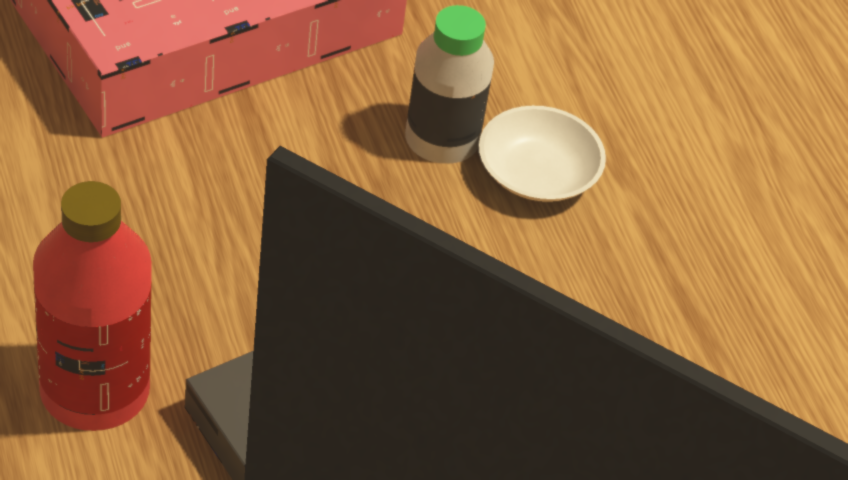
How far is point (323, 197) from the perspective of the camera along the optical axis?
2.357ft

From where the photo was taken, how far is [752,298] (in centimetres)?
128.7

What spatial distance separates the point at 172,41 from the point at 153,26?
0.056 ft

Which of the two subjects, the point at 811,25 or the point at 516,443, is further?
the point at 811,25

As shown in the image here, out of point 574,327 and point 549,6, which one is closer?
point 574,327

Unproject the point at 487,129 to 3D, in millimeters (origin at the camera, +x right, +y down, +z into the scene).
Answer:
(39, -69, 1330)

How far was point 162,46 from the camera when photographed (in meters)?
1.30

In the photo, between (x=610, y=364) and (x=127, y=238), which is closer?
(x=610, y=364)

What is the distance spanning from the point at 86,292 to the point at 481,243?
11.42 inches

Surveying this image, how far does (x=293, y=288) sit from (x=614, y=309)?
53.4 centimetres

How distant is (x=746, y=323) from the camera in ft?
4.18

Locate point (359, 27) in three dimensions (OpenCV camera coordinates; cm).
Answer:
(-4.1, -13.7, 137.6)

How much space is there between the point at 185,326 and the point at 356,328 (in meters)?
0.49

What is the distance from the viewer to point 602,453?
28.56 inches

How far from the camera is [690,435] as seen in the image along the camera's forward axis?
0.69 m

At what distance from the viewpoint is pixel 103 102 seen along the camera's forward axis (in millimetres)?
1295

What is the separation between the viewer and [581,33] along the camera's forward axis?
142.5 centimetres

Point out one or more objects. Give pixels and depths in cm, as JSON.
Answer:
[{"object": "bottle", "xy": [93, 312], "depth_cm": 109.7}]
